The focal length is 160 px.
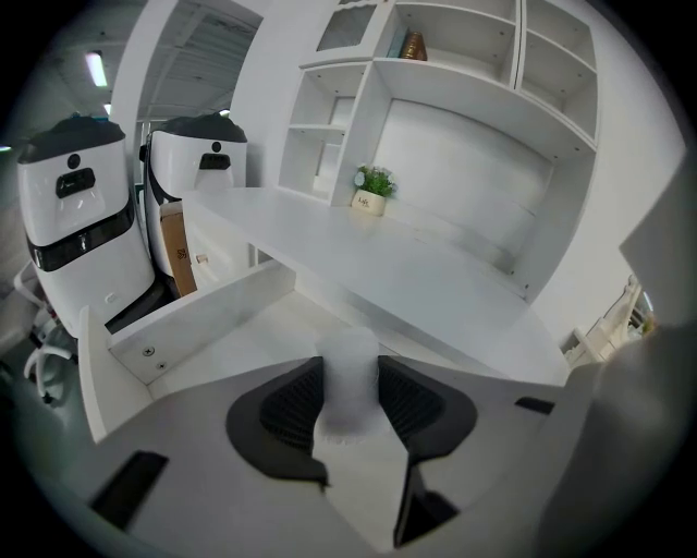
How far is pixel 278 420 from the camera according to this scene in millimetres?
52

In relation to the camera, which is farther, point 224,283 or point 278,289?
point 278,289

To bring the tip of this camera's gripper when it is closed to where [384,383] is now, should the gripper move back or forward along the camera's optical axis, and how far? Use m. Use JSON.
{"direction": "back", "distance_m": 0.023}

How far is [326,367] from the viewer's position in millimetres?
96

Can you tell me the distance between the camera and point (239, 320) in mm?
216

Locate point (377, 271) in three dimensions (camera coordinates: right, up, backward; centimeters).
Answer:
(3.6, 1.0, -21.2)

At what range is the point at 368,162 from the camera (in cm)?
57.9

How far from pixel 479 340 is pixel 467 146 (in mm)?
693

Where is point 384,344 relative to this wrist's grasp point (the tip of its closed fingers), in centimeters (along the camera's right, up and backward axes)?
(5.2, -5.9, -15.8)

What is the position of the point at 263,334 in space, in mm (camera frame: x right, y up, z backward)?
(-129, -82, -222)

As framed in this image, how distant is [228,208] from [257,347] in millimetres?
269

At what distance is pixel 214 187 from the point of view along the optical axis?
63.5 centimetres

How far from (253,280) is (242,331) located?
79 millimetres

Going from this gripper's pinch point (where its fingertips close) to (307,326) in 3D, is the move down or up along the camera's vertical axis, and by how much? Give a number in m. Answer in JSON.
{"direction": "down", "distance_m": 0.024}

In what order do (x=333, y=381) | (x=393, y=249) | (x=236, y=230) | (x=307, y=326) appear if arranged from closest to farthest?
(x=333, y=381)
(x=236, y=230)
(x=307, y=326)
(x=393, y=249)

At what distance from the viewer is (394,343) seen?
0.850ft

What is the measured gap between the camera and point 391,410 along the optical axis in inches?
3.10

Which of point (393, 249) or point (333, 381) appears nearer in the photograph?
point (333, 381)

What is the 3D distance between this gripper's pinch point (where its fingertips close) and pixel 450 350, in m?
0.09

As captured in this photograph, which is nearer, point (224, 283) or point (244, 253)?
point (224, 283)

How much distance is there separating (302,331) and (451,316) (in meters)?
0.21

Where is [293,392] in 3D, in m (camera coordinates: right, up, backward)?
(-0.026, -0.052, -0.065)

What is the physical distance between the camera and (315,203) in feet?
1.66

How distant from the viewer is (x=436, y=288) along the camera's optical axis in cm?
22.7

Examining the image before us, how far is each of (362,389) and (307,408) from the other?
0.04 m

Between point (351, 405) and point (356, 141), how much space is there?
63.9 centimetres

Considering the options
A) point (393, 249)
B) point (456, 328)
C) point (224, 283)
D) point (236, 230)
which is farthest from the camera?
point (393, 249)
